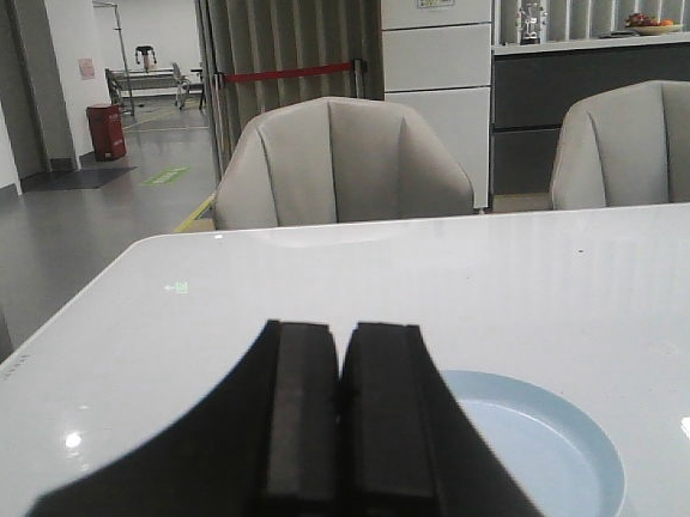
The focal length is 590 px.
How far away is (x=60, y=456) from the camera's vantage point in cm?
43.0

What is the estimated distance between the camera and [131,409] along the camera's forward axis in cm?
47.8

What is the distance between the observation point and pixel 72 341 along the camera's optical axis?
599mm

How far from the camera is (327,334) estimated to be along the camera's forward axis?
0.112m

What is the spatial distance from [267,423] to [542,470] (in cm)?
34.8

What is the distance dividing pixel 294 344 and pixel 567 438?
0.363 metres

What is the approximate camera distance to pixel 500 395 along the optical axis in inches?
18.19

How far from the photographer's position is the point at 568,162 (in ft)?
3.353

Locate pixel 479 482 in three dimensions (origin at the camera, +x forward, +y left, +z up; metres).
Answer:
(0.076, -0.017, -0.028)

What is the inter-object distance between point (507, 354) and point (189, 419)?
1.535 ft

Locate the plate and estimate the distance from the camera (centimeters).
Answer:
(558, 456), 39.5 centimeters

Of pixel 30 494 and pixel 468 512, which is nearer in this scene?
pixel 468 512

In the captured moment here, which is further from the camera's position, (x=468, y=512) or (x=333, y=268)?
(x=333, y=268)

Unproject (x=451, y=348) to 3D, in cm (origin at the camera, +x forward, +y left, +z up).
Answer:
(53.6, -9.6, -8.2)

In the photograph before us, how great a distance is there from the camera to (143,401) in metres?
0.488

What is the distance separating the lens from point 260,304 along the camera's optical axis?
0.654 metres

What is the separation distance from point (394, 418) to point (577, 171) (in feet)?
3.366

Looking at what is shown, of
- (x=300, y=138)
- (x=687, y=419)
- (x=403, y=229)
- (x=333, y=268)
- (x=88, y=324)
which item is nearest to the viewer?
(x=687, y=419)
